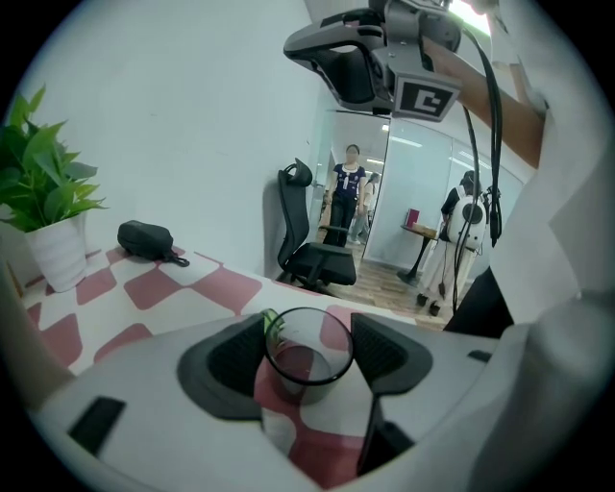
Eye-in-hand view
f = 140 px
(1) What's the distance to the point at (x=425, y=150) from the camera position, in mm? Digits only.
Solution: 1877
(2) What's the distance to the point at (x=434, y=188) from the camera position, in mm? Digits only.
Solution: 2016
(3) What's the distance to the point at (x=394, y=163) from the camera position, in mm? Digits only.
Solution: 2123
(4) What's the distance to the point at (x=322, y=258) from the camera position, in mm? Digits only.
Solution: 901
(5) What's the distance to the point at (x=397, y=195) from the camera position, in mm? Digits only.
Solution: 2259
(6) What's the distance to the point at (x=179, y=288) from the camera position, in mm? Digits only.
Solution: 154
